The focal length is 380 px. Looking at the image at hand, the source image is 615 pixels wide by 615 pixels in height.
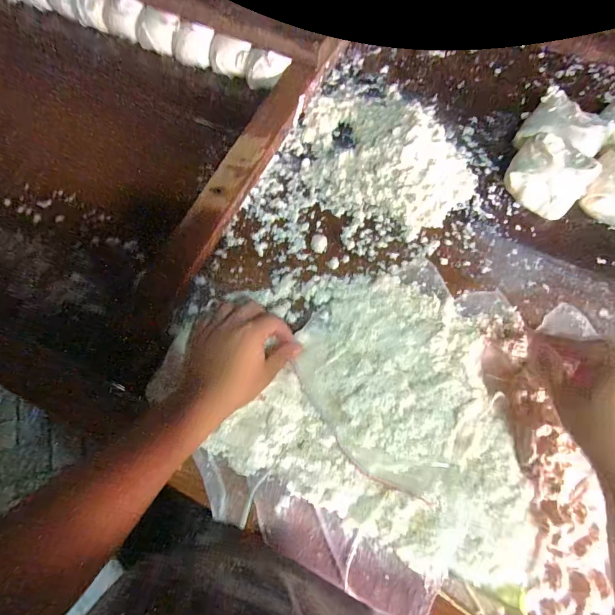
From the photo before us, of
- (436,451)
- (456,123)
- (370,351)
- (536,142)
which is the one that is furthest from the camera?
(456,123)

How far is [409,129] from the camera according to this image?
0.454 meters

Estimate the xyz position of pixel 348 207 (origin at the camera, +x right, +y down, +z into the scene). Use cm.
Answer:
(4.9, -11.9, 45.2)

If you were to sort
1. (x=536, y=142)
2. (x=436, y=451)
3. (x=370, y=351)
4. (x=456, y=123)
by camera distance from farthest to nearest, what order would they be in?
(x=456, y=123) → (x=536, y=142) → (x=370, y=351) → (x=436, y=451)

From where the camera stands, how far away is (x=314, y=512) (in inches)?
12.77

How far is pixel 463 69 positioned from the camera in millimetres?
521

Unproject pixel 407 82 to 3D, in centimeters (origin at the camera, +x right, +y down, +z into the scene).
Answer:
(13.7, -30.9, 51.9)

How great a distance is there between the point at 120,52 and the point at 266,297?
474 mm

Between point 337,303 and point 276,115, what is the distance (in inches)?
9.66

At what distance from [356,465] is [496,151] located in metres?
0.415

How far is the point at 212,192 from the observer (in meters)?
0.417

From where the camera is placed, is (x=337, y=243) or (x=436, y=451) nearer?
(x=436, y=451)

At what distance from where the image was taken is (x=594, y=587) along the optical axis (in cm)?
30.8

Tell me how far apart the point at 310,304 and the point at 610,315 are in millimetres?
318

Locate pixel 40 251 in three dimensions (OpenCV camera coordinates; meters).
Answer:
(-0.317, -0.066, 0.448)

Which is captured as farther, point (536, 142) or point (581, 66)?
point (581, 66)

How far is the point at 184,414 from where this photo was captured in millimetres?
305

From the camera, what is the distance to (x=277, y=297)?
16.12 inches

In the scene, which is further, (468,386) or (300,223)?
(300,223)

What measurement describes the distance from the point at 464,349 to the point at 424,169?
21.8 centimetres

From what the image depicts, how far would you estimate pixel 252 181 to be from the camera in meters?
0.439

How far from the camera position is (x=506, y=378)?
0.365 metres

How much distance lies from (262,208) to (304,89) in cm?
16.4
